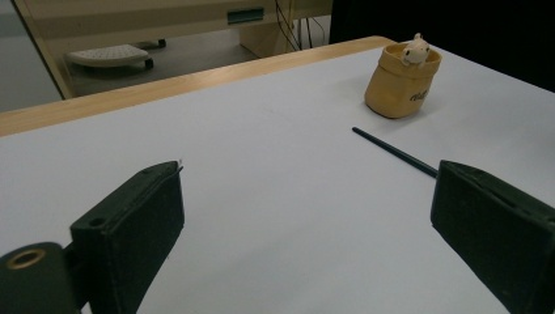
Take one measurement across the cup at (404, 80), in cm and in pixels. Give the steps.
True size: about 7.5 cm
Edge pixels: (376, 69), (429, 91)
Size in the image = sqrt((429 - 376)^2 + (91 - 69)^2) = 57 px
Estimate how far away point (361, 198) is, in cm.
27.2
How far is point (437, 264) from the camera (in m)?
0.22
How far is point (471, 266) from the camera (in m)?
0.08
